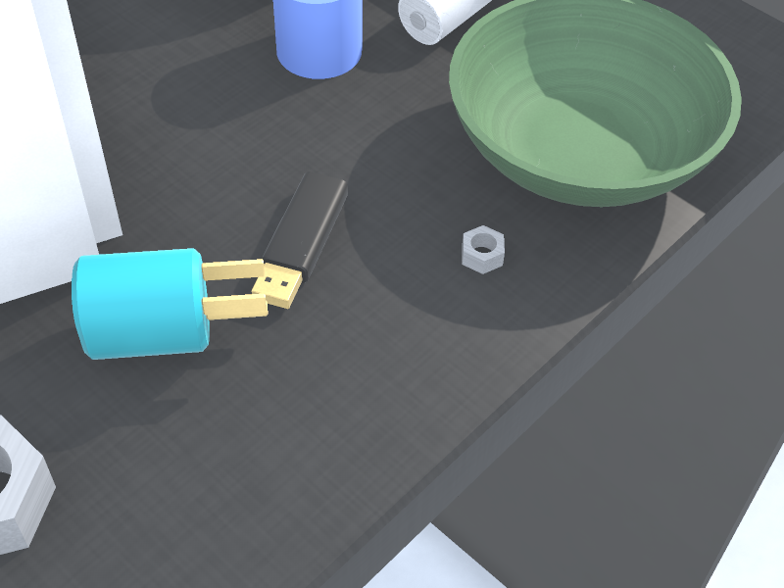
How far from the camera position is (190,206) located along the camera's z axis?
39.2 centimetres

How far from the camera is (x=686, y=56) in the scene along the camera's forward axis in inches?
16.09

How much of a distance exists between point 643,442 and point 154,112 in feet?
2.045

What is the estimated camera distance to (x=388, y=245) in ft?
1.259

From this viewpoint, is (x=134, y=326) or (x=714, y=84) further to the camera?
(x=714, y=84)

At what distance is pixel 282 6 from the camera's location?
41.2cm

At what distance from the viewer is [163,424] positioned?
0.341m

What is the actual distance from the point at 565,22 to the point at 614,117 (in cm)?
3.8

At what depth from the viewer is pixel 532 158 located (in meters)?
0.403

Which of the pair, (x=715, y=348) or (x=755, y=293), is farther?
(x=715, y=348)

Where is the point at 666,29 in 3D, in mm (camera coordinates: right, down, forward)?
(95, -91, 411)

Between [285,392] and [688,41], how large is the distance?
0.184m

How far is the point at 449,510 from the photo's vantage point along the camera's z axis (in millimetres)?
1294

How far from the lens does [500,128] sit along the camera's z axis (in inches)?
16.08

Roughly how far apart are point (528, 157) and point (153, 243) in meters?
0.128

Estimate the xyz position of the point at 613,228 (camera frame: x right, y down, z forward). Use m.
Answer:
(0.072, -0.021, 0.390)

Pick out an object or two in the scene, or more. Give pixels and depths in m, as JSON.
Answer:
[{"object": "nut", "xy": [486, 241], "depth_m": 0.382}, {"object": "USB stick", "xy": [300, 237], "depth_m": 0.374}]

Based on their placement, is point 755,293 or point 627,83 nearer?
point 627,83
